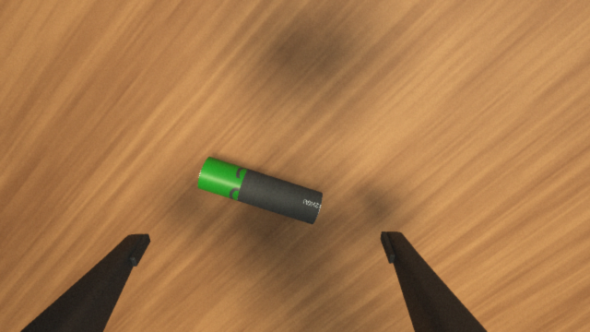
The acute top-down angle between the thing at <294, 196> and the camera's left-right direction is 18 degrees.
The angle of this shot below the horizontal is 72 degrees.
